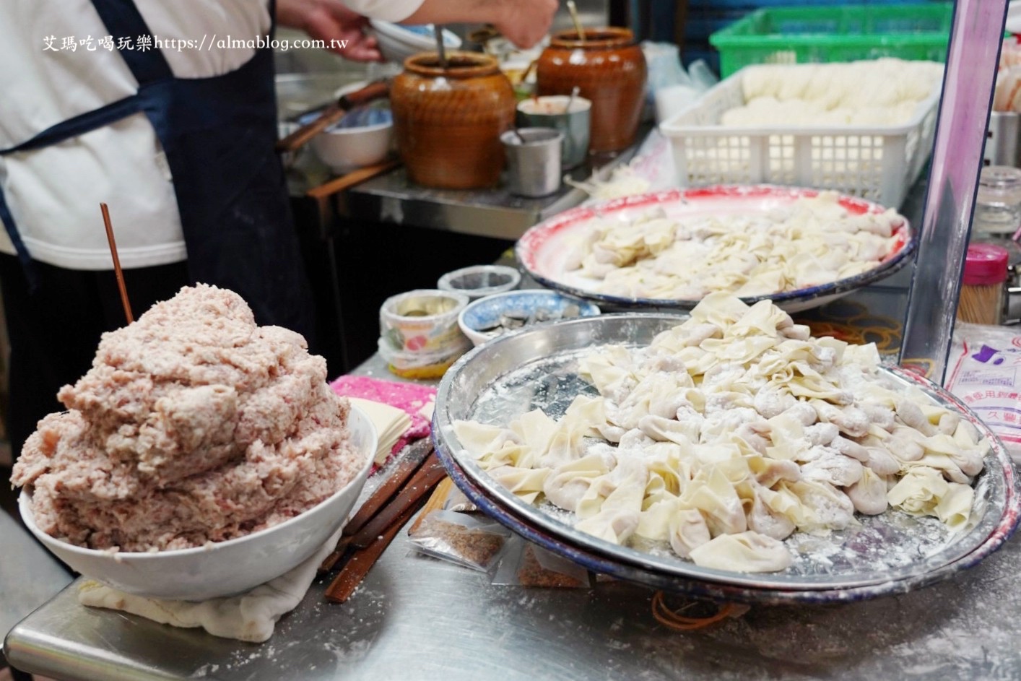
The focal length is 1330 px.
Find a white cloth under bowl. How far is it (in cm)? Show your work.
Pixel: (224, 609)
Opposite edges: (81, 604), (305, 595)
Apparent span = √((305 − 81)² + (604 − 595)²) = 224 px
Physical span ≈ 17.2 cm
Distance from the camera = focal length × physical span ÷ apparent span = 1330 × 17.2 ÷ 224 = 102.1 cm
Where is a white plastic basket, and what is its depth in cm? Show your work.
Pixel: (798, 150)
Opposite edges: (661, 132), (927, 158)
Apparent span = √((927 − 661)² + (158 − 132)²) = 267 px
Physical span ≈ 36.5 cm
Distance from the camera = focal length × physical span ÷ apparent span = 1330 × 36.5 ÷ 267 = 181.8 cm
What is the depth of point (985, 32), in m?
1.100
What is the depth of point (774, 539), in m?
1.007
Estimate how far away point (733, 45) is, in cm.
224.1
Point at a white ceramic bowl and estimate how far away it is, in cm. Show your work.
Pixel: (221, 557)
Opposite edges: (74, 569), (349, 510)
Apparent span = √((349 − 74)² + (569 − 510)²) = 281 px
Physical span ≈ 20.8 cm
Distance from the camera = focal length × physical span ÷ apparent span = 1330 × 20.8 ÷ 281 = 98.4 cm
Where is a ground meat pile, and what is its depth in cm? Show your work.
Pixel: (189, 432)
Opposite edges: (14, 484), (330, 389)
Apparent span = √((330 − 14)² + (484 − 389)²) = 330 px
Physical span ≈ 24.2 cm
Distance from the camera = focal length × physical span ÷ apparent span = 1330 × 24.2 ÷ 330 = 97.5 cm
